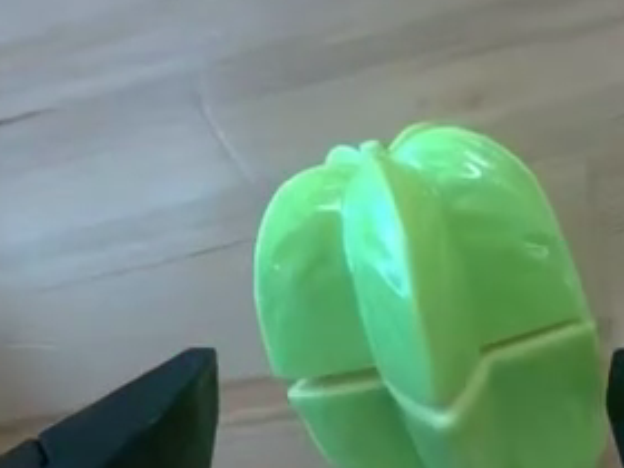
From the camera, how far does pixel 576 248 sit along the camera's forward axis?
0.134 meters

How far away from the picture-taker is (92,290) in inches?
6.18

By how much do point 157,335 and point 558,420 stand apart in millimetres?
86

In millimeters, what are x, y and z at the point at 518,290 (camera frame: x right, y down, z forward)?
(30, 8, 103)

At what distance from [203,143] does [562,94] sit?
0.224ft

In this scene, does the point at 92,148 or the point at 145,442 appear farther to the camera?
the point at 92,148

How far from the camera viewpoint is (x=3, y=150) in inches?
5.99

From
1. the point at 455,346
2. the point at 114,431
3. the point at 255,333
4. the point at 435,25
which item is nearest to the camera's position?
the point at 114,431

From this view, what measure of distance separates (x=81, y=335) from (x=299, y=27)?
0.266 feet

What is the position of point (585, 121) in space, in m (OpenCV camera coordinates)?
(0.049, -0.020, 0.128)

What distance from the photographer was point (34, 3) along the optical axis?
0.142m

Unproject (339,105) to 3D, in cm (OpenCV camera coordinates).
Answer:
(0.5, -2.4, 13.6)

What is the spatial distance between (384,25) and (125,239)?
68mm

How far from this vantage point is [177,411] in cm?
8.6

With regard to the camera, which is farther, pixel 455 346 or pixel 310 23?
pixel 310 23

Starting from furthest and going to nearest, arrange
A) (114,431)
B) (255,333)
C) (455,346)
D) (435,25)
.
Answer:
(255,333)
(435,25)
(455,346)
(114,431)

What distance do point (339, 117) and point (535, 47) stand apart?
0.038 m

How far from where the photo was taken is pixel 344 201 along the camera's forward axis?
4.14 inches

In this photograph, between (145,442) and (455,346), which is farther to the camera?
(455,346)

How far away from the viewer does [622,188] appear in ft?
0.425

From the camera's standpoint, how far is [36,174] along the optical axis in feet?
0.498

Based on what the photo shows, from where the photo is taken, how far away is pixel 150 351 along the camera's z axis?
6.22 inches
